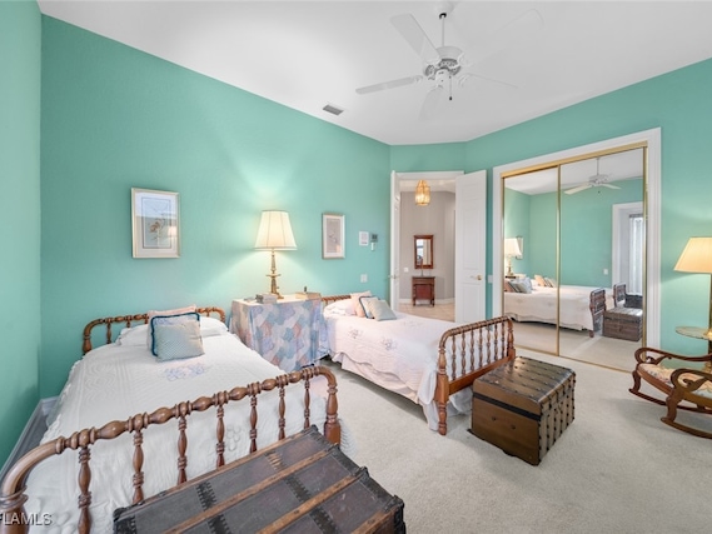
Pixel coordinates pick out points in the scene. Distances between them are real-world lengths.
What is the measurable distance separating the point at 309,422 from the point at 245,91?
11.9 feet

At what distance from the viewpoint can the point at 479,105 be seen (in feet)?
12.4

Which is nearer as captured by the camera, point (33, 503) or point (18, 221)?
point (33, 503)

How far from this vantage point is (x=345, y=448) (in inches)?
69.1

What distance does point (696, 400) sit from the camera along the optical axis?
228 cm

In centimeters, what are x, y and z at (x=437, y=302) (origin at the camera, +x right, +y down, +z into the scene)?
(232, 99, 853)

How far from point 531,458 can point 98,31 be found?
15.8 ft

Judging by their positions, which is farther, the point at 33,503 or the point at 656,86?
the point at 656,86

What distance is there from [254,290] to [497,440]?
2901 millimetres

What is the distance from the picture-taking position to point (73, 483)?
114 cm

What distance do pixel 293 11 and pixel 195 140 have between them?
162cm

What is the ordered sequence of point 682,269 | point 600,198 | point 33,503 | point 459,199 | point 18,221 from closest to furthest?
point 33,503, point 18,221, point 682,269, point 600,198, point 459,199

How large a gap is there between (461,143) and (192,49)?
3.95 m

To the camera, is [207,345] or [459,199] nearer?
[207,345]

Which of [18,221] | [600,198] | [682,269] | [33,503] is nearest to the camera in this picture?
[33,503]

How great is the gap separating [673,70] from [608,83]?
21.2 inches

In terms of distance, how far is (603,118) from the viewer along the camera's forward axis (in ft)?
11.7

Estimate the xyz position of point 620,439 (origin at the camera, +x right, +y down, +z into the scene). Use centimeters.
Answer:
(203, 132, 227)

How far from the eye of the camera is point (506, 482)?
1891 millimetres

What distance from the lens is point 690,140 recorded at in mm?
2977

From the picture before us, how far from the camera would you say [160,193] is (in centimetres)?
301

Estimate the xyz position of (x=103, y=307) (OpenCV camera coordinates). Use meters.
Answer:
(-2.25, 0.36, 2.80)

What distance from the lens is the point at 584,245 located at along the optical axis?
3.87m
